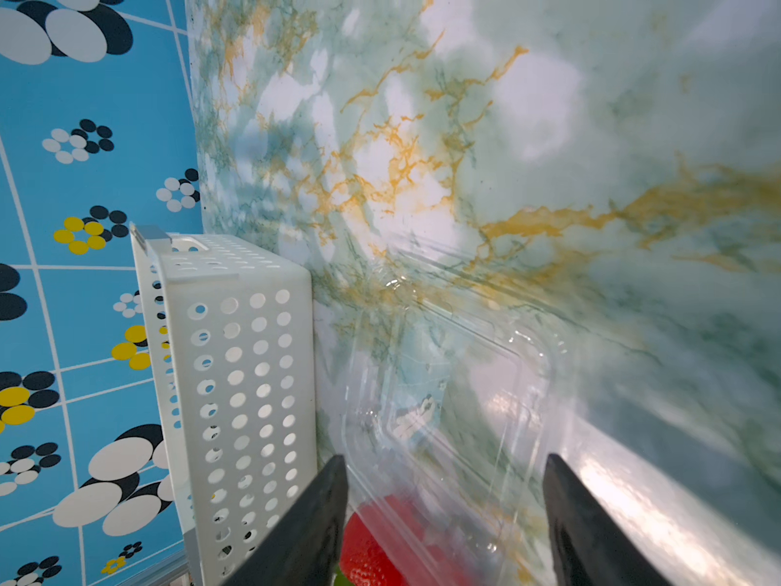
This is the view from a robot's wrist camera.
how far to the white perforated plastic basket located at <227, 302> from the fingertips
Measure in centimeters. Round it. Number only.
16
